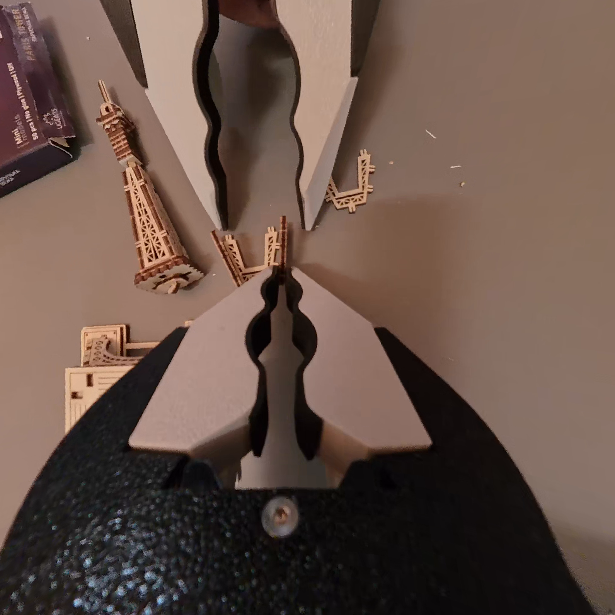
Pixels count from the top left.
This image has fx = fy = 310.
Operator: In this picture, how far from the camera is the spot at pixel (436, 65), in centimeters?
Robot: 16.9
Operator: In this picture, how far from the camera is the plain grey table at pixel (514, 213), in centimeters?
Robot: 16.3
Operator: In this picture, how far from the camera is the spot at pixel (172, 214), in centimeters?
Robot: 16.7
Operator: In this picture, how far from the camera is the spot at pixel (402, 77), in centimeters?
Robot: 16.9
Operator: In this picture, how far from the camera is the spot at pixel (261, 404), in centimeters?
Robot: 7.3
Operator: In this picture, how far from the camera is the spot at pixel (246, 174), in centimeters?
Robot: 16.8
